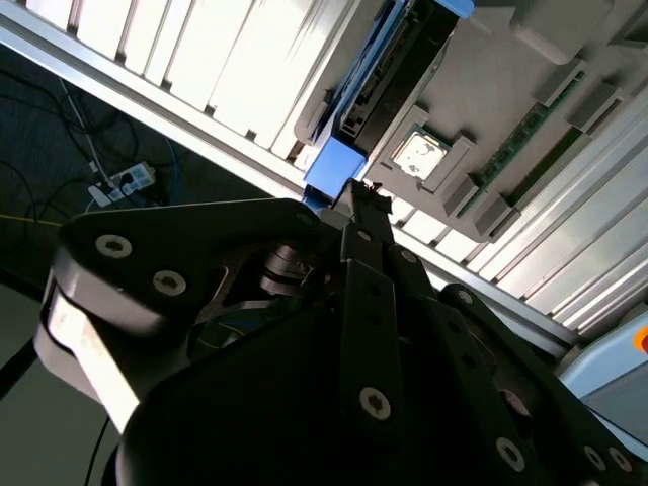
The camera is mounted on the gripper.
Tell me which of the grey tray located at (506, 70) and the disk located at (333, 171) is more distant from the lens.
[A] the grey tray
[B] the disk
[A]
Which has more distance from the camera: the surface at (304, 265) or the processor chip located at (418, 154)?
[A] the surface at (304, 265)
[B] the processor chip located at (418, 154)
[B]
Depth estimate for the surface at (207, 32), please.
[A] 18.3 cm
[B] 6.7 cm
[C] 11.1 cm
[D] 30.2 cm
[D]
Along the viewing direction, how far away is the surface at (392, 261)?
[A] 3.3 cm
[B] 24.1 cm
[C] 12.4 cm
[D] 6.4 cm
[C]
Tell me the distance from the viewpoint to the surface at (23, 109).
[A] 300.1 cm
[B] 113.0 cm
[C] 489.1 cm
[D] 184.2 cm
[B]
